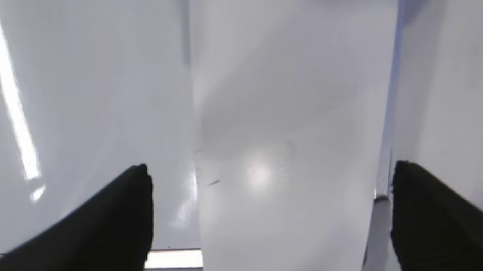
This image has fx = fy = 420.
- Report fingertip-to-eraser at <290, 118> range. Answer in metres. Tell me briefly.
- Roughly 0.024 metres.
